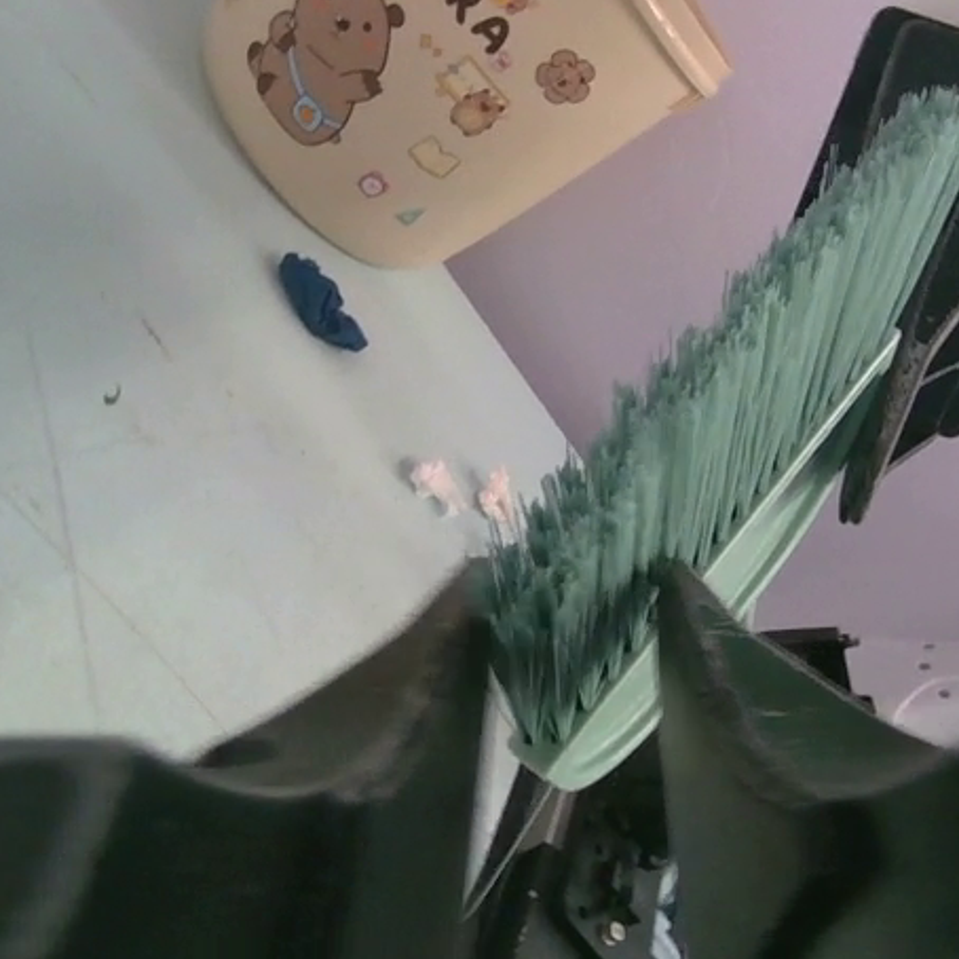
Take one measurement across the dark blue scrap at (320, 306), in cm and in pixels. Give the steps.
True size ≈ 5.9 cm
Edges: (289, 253), (346, 349)
Size in pixels = sqrt((346 - 289)^2 + (349 - 253)^2) = 112 px
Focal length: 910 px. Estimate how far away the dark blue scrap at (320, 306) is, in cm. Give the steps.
Depth = focal length * true size / size in pixels = 910 * 5.9 / 112 = 47.9 cm
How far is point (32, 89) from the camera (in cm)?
39.8
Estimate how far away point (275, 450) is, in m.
0.419
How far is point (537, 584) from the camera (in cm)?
12.8
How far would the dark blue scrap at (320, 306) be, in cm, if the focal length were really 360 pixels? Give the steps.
Depth = focal length * true size / size in pixels = 360 * 5.9 / 112 = 19.0 cm
